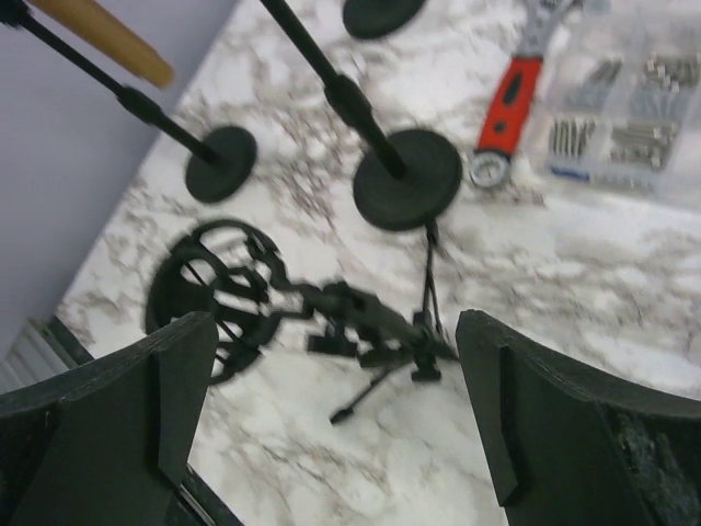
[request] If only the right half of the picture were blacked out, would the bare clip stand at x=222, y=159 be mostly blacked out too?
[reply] no
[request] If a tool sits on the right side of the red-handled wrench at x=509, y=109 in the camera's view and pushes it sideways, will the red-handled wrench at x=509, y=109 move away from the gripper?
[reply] no
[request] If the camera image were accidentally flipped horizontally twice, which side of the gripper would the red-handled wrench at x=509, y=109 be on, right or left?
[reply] right
